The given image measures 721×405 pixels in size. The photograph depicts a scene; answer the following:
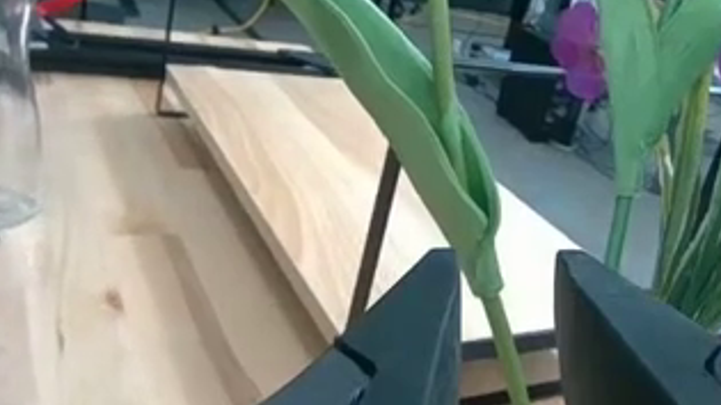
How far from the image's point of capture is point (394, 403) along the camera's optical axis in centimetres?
6.4

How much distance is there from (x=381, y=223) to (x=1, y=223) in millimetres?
266

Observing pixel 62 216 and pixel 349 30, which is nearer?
pixel 349 30

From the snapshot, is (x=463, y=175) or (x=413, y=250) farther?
(x=413, y=250)

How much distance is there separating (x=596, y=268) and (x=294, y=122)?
502mm

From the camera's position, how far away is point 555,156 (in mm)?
3377

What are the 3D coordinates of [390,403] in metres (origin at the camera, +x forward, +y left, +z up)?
(0.064, -0.003, -0.017)

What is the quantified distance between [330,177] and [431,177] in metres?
0.34

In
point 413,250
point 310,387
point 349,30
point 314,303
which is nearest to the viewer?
point 310,387

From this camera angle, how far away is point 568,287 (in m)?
0.09

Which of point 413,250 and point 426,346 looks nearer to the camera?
point 426,346

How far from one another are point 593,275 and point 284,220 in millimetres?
351

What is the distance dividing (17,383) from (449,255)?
0.30 metres

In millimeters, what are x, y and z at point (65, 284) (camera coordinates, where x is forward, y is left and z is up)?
(415, 153, -42)

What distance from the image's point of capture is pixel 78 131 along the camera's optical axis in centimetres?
59.5

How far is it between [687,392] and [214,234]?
447 mm

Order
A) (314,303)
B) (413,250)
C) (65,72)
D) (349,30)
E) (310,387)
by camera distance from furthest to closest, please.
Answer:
(65,72), (413,250), (314,303), (349,30), (310,387)

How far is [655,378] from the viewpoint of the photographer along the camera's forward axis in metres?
0.07

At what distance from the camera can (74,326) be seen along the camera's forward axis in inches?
15.13

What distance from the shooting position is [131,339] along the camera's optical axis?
15.07 inches

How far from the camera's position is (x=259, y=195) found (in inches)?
17.98

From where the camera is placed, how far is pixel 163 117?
661 mm

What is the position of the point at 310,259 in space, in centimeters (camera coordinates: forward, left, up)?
(39.9, 2.5, -2.9)
